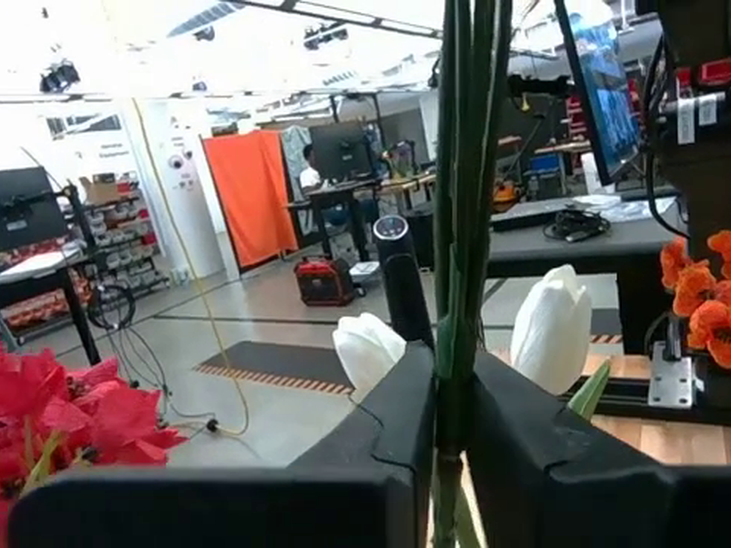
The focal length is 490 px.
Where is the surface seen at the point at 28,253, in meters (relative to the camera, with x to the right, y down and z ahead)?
(-1.894, -0.115, 2.902)

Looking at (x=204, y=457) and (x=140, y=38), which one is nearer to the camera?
(x=204, y=457)

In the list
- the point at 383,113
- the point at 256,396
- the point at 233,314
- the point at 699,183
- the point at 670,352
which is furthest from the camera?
the point at 383,113

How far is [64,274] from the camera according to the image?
3019mm

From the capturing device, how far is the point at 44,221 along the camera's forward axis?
289.0 centimetres

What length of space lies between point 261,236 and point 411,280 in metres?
4.504

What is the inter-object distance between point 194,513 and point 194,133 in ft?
19.357

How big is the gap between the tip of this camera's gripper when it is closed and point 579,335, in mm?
92

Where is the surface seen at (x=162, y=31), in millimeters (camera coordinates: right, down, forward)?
(-1871, -2245, 4695)

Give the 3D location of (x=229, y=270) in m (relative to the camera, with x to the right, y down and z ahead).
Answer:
(-1.573, -0.042, 5.865)

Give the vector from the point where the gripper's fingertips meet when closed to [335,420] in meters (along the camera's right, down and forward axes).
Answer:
(-0.160, 0.699, 2.314)

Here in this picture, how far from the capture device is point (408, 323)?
1655 mm

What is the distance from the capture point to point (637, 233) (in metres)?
0.906

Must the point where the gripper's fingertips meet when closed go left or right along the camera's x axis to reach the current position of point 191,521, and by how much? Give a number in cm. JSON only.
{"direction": "left", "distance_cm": 3.1}

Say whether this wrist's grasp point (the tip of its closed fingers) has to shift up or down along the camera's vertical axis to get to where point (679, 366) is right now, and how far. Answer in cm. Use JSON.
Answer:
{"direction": "down", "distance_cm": 11.1}

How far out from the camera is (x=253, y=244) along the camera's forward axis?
5861 millimetres

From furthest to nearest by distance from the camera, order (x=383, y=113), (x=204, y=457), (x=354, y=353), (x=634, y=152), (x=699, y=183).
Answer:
(x=383, y=113) → (x=204, y=457) → (x=634, y=152) → (x=699, y=183) → (x=354, y=353)

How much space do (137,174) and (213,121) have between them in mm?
981

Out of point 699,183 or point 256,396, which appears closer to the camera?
point 699,183

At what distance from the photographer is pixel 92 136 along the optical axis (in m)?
4.940

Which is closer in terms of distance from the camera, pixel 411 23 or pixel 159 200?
pixel 411 23

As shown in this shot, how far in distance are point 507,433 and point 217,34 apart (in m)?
5.859

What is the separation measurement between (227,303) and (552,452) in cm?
502.9

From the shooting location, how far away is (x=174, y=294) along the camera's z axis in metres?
5.560

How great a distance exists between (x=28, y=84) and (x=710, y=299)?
17.894 ft

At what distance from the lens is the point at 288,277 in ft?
17.564

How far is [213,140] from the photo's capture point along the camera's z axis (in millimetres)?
5577
